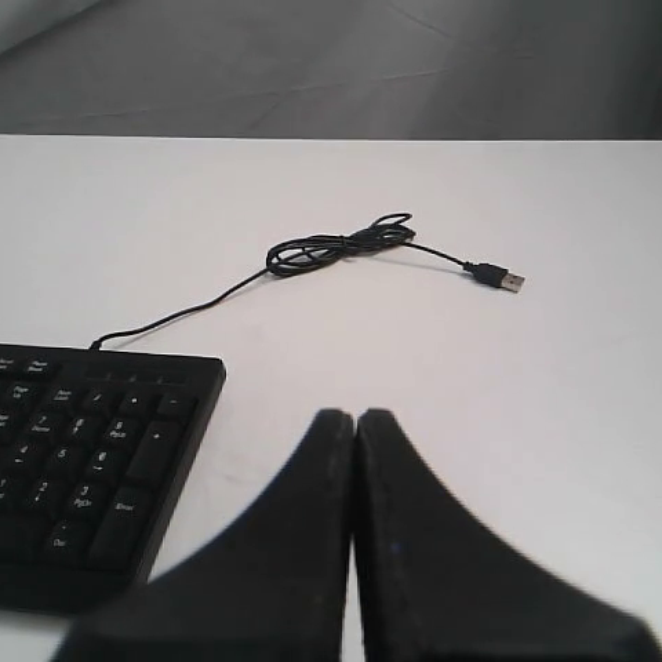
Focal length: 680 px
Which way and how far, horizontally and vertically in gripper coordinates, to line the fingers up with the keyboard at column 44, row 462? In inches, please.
It's 5.5 inches to the left and 4.2 inches down.
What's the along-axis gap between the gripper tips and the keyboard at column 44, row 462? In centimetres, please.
17.3 centimetres.
